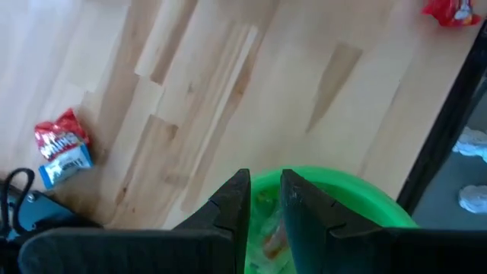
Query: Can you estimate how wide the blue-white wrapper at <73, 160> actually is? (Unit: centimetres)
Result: 3.1 cm
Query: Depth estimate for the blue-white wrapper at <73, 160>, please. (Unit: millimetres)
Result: 315 mm
